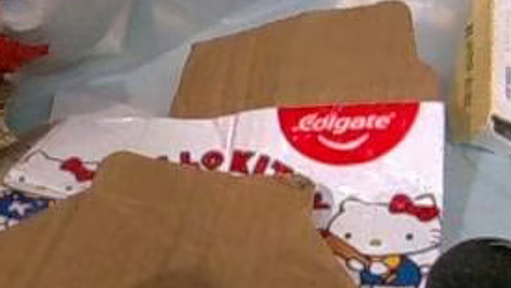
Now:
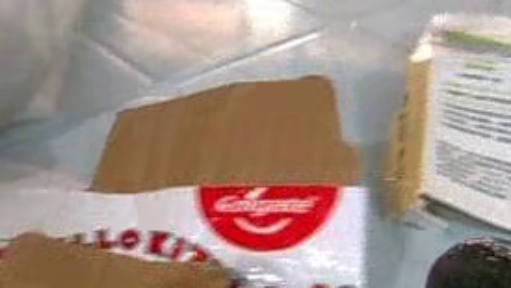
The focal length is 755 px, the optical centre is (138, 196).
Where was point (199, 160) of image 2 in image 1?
[276, 85]
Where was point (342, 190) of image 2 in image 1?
[420, 106]
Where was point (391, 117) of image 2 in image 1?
[452, 52]
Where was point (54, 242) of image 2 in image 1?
[142, 161]
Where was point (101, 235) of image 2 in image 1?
[186, 156]
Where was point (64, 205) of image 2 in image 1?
[146, 130]
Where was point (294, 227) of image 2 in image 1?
[373, 142]
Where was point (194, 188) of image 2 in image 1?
[273, 110]
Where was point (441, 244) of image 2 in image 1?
[510, 164]
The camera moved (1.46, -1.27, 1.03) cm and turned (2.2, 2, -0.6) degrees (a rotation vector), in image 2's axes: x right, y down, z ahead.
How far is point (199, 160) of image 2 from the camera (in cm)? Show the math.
In image 1: (276, 85)
Lens distortion: small
Corrected for the turn = (276, 85) rotated by (-2.2, -2, 0.6) degrees = (249, 116)
Shift in x = 249 - 199 = 50 px
Pixels from centre = 249 - 138 = 111 px
Depth = (focal length · move right - pixels from centre · move ahead) / shift = (755 · 1.46 - 111 · 1.03) / 50 = (1102.3 - 114.33) / 50 = 987.97 / 50 = 19.8 cm
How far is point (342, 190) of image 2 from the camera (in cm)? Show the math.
In image 1: (420, 106)
Lens distortion: small
Corrected for the turn = (420, 106) rotated by (-2.2, -2, 0.6) degrees = (390, 139)
Shift in y = 139 - 190 = -51 px
Pixels from centre = 139 - 196 = -57 px
Depth = (focal length · move down - pixels from centre · move ahead) / shift = (755 · (-1.27) - (-57) · 1.03) / (-51) = (-958.85 - (-58.71)) / (-51) = -900.14 / (-51) = 17.6 cm
